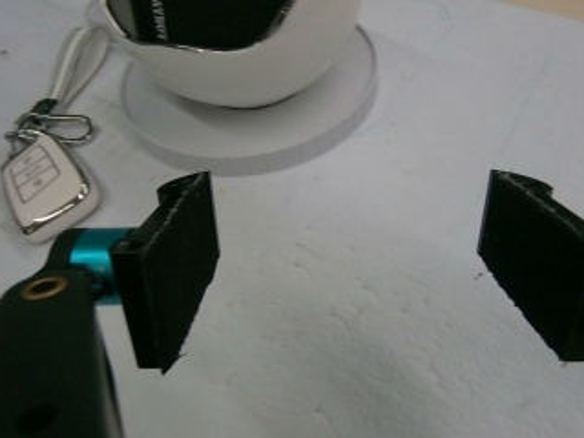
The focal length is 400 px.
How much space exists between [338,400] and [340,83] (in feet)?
0.586

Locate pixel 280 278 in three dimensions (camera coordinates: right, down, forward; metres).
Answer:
(-0.005, 0.028, 0.186)

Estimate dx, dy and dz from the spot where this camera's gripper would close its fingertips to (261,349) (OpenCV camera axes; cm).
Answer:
(-2.8, 4.8, 5.6)

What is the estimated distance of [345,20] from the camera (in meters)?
0.198

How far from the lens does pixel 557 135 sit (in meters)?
0.216

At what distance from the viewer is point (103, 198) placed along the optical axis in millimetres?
226

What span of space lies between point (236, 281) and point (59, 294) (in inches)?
4.79

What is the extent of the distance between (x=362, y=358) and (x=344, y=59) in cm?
18.6

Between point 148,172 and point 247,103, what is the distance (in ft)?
0.234

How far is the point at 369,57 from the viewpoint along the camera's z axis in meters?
0.255

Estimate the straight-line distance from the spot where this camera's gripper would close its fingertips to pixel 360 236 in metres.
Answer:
0.084

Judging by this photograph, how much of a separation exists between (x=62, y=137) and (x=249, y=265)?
155 mm

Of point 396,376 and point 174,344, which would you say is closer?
point 174,344

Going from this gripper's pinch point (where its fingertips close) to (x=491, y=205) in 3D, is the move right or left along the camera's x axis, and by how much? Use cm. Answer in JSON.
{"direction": "right", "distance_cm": 3.7}

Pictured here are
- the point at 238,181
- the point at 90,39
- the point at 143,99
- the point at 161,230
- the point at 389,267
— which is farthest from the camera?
the point at 90,39

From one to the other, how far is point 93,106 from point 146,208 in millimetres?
106

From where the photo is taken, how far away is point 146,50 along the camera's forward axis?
18.6 centimetres

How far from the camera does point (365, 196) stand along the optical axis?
0.680 ft

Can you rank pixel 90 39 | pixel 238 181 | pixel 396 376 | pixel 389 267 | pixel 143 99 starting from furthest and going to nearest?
pixel 90 39
pixel 143 99
pixel 238 181
pixel 389 267
pixel 396 376

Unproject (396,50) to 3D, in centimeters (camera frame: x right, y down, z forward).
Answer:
(7.5, -12.0, 27.8)

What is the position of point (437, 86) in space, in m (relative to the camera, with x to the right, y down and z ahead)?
(0.094, -0.086, 0.251)

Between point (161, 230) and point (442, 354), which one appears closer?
point (161, 230)

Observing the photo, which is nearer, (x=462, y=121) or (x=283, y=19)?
(x=283, y=19)

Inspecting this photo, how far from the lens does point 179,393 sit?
0.530 ft

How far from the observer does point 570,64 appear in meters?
0.250

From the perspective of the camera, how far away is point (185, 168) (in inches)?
9.10

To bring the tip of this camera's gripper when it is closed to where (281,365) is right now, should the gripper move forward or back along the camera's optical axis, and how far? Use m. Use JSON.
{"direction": "forward", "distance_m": 0.051}
